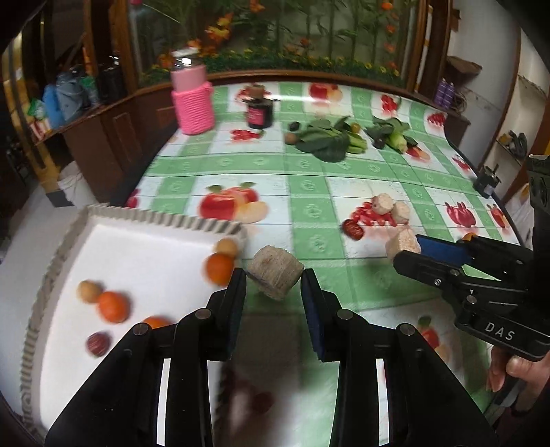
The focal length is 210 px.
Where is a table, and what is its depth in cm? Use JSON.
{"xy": [309, 186], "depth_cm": 29.4}
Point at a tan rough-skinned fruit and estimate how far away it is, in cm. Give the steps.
Position in the image: (276, 275)
Opposite edges: (254, 255), (293, 287)
Size in pixels = √((293 − 254)² + (287 − 255)²) = 50 px
Real size ≈ 2.8 cm
Distance = focal length × real size ÷ size in pixels = 210 × 2.8 ÷ 50 = 11.8 cm
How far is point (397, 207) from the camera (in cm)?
24.7
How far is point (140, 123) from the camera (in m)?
1.077
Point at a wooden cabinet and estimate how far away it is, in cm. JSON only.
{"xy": [103, 138], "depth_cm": 92.6}
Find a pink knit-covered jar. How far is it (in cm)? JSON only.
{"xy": [193, 100], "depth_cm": 33.5}
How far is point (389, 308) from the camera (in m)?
0.181
